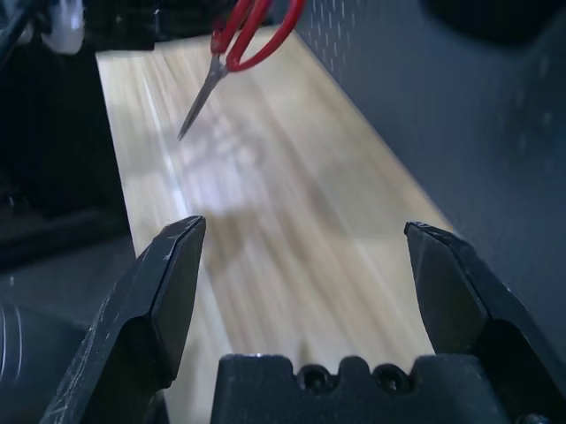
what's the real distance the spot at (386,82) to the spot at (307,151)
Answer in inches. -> Roughly 4.4 inches.
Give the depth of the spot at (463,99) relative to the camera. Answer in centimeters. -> Around 29.1 centimeters.
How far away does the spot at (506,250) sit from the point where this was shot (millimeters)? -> Approximately 293 millimeters.
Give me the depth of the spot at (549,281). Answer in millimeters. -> Around 266 millimeters.
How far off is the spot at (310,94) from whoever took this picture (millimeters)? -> I'd say 458 millimeters.
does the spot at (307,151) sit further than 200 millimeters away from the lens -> Yes
